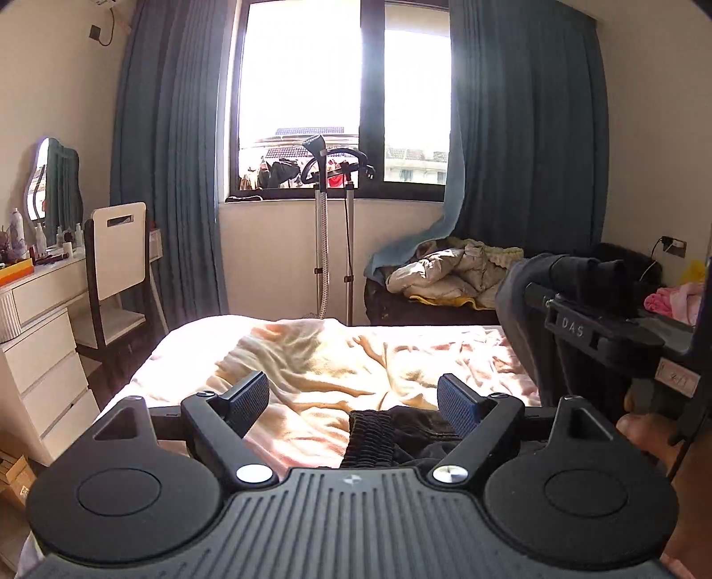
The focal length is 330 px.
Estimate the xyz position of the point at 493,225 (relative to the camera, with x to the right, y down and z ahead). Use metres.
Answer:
(0.785, -0.403, 1.722)

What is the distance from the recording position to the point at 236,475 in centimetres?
6.0

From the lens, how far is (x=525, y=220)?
1705mm

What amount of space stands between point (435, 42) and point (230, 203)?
159.0cm

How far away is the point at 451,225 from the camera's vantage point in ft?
5.29

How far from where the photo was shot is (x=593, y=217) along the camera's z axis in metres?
1.74

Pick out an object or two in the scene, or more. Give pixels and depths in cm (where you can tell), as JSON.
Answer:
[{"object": "white chair", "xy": [118, 253], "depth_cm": 103.5}, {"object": "bed", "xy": [312, 356], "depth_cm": 55.2}, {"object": "elastic waistband", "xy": [370, 434]}]

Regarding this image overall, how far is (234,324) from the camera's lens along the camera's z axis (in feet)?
2.05

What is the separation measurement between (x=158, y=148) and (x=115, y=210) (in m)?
0.75

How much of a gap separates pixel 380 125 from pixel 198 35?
1.23m

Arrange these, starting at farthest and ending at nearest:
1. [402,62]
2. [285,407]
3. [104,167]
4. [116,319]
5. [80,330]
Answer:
[402,62] → [104,167] → [116,319] → [80,330] → [285,407]

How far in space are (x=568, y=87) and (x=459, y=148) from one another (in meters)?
0.96

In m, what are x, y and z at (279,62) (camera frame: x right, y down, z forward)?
(-0.445, -1.422, 1.622)

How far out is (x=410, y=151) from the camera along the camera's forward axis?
5.917 feet

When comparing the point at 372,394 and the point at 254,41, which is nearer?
the point at 372,394

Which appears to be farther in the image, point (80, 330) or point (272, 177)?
point (272, 177)

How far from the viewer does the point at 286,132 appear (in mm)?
1786

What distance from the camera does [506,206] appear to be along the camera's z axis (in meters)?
1.69
